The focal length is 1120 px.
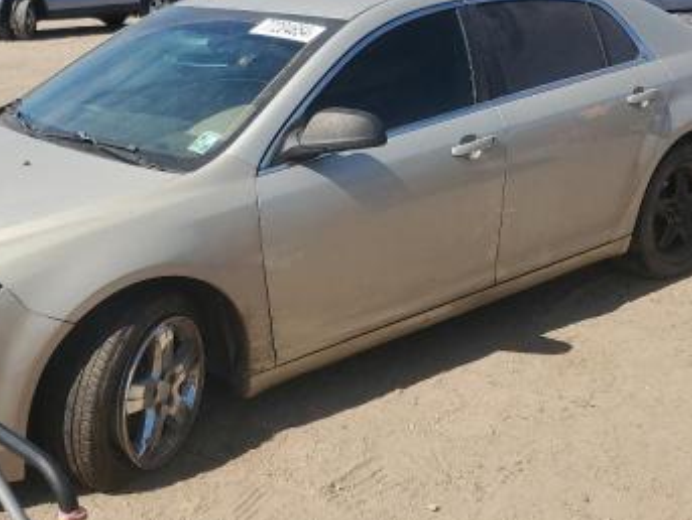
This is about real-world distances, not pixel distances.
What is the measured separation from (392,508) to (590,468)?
0.76m

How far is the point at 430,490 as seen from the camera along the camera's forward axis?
3.79 metres

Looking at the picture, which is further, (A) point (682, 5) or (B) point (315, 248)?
(A) point (682, 5)

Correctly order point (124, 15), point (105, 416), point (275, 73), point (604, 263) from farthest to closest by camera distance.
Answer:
point (124, 15), point (604, 263), point (275, 73), point (105, 416)

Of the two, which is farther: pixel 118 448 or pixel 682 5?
pixel 682 5

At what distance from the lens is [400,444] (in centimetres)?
409

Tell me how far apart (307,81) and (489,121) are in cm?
91

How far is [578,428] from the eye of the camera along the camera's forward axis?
4.24 meters

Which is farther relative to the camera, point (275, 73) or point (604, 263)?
point (604, 263)

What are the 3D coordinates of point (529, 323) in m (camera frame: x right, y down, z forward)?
(0.85, 0.29, 5.25)

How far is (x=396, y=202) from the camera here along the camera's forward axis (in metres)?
4.26

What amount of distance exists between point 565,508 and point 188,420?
1295 mm

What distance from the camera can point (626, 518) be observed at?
12.0 ft

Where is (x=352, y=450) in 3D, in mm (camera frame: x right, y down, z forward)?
(20, 685, 4026)

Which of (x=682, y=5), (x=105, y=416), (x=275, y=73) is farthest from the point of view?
(x=682, y=5)

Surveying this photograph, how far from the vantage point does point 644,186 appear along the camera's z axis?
5461mm

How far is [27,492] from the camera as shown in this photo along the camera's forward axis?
3.63m

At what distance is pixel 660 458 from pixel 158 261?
6.25 feet

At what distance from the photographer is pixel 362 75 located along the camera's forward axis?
4.28 meters

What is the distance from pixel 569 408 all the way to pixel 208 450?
4.67 feet

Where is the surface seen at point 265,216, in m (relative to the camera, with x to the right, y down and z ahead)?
(-0.28, -0.15, 3.87)

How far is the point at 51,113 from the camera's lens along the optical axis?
4.47 metres

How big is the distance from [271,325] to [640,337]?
6.39ft
